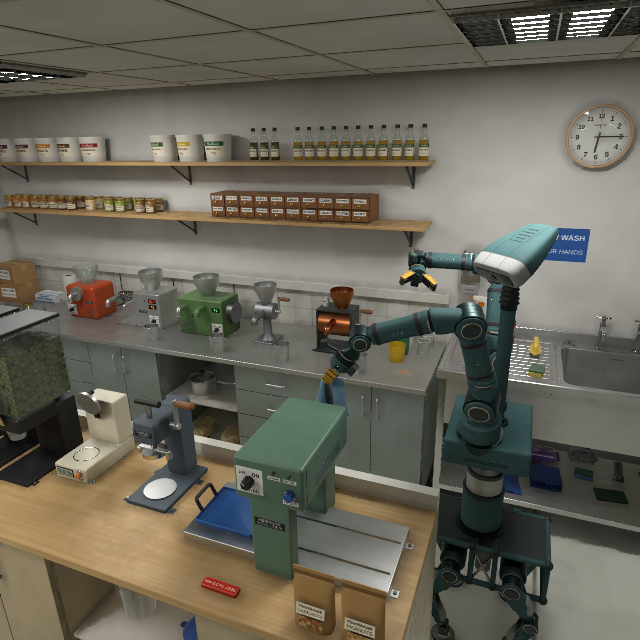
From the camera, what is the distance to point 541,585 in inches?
81.41

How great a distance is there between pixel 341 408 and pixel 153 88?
9.271 feet

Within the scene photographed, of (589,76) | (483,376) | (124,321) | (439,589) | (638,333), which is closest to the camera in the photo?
(483,376)

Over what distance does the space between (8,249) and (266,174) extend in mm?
2510

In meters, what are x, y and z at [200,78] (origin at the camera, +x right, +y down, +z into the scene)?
(-0.680, -1.375, 2.947)

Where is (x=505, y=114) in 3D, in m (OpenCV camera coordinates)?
(0.969, -1.074, 2.705)

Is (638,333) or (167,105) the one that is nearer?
(638,333)

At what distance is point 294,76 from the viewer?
9.645ft

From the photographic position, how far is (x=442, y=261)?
7.014 ft

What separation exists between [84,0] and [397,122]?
6.478 ft

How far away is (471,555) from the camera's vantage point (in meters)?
2.056

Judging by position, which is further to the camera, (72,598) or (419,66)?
(419,66)

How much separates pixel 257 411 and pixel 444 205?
163.2 centimetres

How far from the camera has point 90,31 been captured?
161.1 centimetres

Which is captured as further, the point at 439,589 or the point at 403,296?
the point at 403,296

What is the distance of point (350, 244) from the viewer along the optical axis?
3253 millimetres

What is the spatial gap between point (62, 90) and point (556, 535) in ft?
13.447

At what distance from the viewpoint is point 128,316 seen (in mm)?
3820

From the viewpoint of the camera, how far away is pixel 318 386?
2892 mm

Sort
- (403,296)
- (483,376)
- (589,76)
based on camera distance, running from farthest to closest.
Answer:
1. (403,296)
2. (589,76)
3. (483,376)

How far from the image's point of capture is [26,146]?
147.79 inches

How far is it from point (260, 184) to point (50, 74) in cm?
128.9

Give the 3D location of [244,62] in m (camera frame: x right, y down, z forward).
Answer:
(-0.342, -1.168, 2.348)
